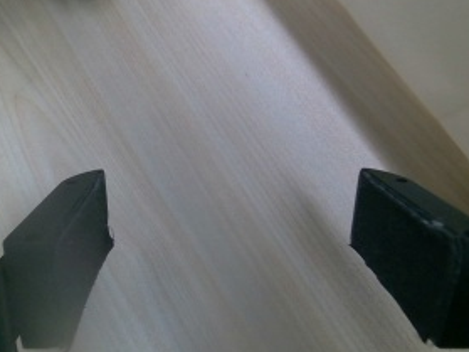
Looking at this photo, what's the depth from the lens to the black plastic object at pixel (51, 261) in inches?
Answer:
around 3.1 inches
